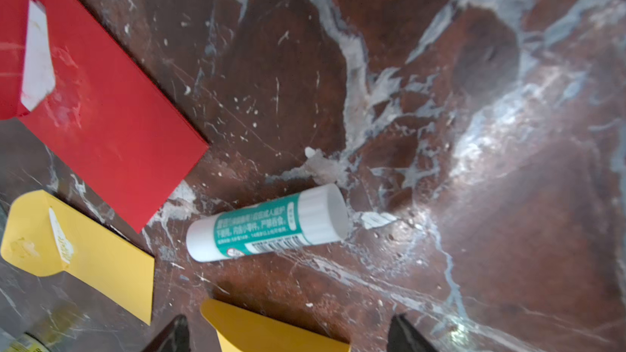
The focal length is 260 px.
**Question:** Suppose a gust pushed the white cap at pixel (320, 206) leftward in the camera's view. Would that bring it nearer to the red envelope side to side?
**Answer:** yes

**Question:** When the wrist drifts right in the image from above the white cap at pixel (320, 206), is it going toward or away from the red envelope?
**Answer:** away from

